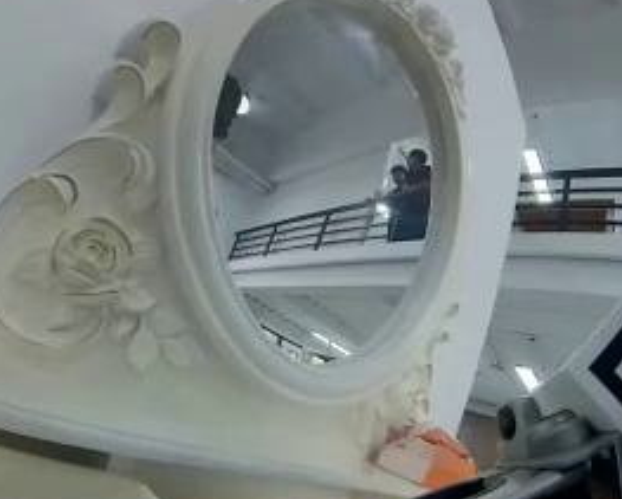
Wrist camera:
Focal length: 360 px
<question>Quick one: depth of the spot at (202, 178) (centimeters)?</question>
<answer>About 32.8 cm.</answer>
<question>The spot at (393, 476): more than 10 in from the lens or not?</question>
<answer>Yep.</answer>
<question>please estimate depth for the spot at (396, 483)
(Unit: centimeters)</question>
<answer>About 34.6 cm.</answer>
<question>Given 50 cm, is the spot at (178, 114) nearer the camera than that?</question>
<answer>Yep.</answer>
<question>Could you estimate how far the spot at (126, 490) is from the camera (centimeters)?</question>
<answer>About 15.9 cm.</answer>
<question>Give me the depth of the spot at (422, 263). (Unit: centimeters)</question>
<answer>About 64.7 cm.</answer>
